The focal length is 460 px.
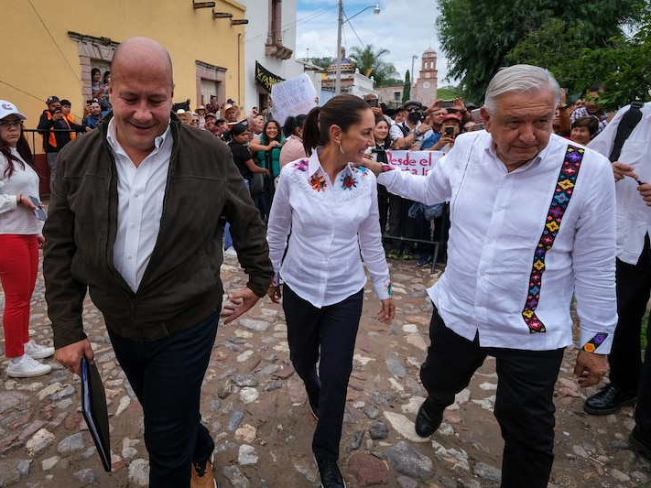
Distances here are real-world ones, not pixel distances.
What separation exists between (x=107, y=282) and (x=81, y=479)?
4.92 ft

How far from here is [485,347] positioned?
7.33 feet

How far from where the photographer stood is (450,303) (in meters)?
2.40

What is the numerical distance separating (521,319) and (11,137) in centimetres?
374

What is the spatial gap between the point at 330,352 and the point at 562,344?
1.16 meters

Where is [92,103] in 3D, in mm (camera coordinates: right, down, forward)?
(-5281, -3201, 10294)

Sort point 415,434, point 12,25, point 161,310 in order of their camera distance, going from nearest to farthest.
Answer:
point 161,310 → point 415,434 → point 12,25

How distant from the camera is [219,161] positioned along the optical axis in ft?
6.56

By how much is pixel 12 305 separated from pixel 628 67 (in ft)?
17.4

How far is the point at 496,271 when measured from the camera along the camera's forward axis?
2.12 m

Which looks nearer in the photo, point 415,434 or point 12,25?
point 415,434

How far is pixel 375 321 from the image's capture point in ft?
15.8

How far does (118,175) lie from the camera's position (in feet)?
6.02

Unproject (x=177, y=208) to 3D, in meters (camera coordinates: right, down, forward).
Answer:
(-0.60, -0.14, 1.83)

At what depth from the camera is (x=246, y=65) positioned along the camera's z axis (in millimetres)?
18450

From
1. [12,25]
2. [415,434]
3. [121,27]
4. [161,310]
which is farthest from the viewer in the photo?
[121,27]

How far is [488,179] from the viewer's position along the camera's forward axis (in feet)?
7.17

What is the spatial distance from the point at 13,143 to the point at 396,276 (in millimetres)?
4592

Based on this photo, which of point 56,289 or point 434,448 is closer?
point 56,289

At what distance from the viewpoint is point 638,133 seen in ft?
9.45

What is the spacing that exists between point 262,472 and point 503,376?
1.51m

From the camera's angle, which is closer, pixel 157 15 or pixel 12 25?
pixel 12 25

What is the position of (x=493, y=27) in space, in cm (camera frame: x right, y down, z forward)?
(730, -946, 1996)
